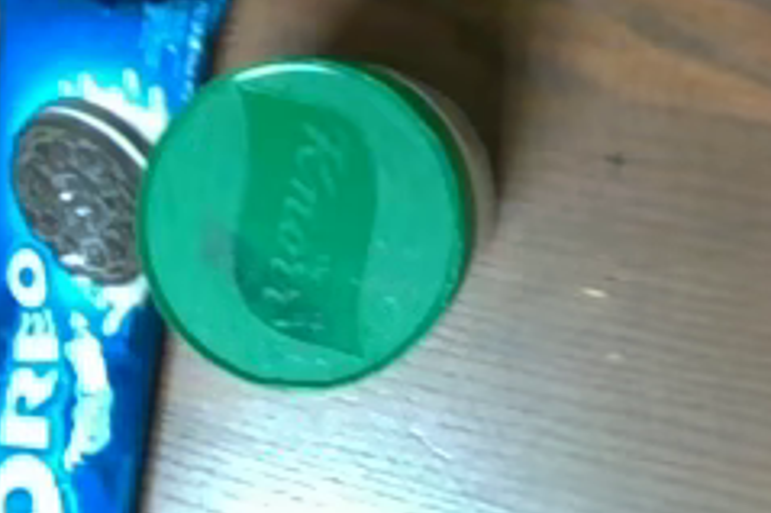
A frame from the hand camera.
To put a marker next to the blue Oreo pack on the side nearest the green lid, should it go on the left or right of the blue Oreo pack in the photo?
right
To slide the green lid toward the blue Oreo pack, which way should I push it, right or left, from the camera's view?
left
